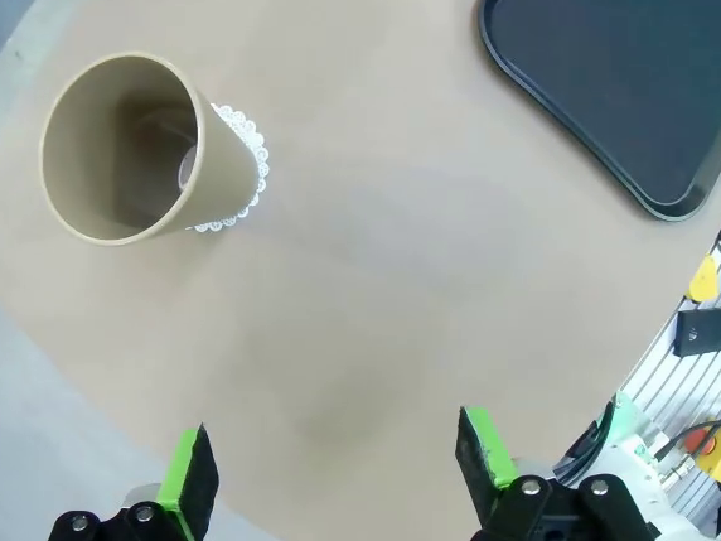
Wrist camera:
Prompt: So which is further, the cup at x=132, y=149 or the point at x=138, y=270? Return JSON.
Response: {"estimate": "point at x=138, y=270"}

Prompt: So which is further, the point at x=160, y=492 or the point at x=132, y=334? Return JSON.
Response: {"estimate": "point at x=132, y=334"}

Prompt: Looking at this photo, what's the depth of the point at x=366, y=481? Give it in centimeters. Roughly is fine. Return JSON.
Response: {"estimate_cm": 35}

Prompt: the camera and the point at x=533, y=254 less than 83 centimeters apart? Return JSON.
Response: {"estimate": true}

Prompt: What's the length of the vector from the cup at x=132, y=149 to the point at x=138, y=270? Give it in centimeters. Roughly is fine. Return JSON.
Response: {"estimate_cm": 12}

